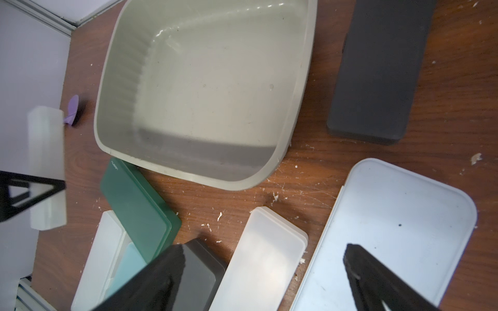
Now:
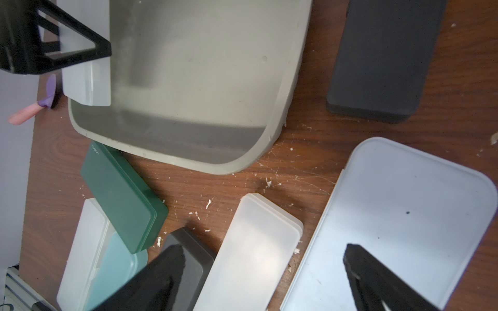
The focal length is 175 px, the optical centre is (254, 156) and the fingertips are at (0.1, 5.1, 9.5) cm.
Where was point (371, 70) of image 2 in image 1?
[364, 99]
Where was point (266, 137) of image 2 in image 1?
[276, 157]
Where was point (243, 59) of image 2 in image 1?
[252, 86]
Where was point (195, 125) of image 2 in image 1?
[208, 143]
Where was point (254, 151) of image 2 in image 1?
[265, 169]
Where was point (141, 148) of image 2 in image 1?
[159, 165]
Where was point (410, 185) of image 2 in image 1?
[401, 200]
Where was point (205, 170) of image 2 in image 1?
[219, 186]
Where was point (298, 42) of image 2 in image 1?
[304, 71]
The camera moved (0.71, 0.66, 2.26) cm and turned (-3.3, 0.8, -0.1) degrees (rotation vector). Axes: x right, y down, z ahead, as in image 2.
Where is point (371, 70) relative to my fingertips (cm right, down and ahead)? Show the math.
In image 1: (364, 99)
Lens distortion: small
Without the rotation = (364, 99) rotated by (3.3, -0.8, 0.1) degrees = (363, 88)
Parallax in y = 88 − 70 = 18 px
Pixels from centre = 88 − 156 = -68 px
Depth = (focal length × move down − pixels from centre × move ahead) ÷ parallax = (175 × 0.66 − (-68) × 2.26) ÷ 18 = (115.5 − (-153.68)) ÷ 18 = 269.18 ÷ 18 = 15.0 cm
Right of the camera ≈ 10.0 cm
Down from the camera ≈ -6.9 cm
From the fingertips = (right, down, depth) − fingertips = (10.0, -6.9, 15.0) − (0.1, 5.1, 9.5) = (9.9, -12.0, 5.5) cm
If I closed now, would that point be between the fingertips? no
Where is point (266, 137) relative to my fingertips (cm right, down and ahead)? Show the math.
In image 1: (276, 157)
Lens distortion: small, but non-square pixels can throw off triangulation
Estimated depth ≈ 13.6 cm
Right of the camera ≈ 1.0 cm
Down from the camera ≈ -1.3 cm
From the fingertips = (right, down, depth) − fingertips = (1.0, -1.3, 13.6) − (0.1, 5.1, 9.5) = (0.9, -6.4, 4.1) cm
If I closed now, would that point be between the fingertips? no
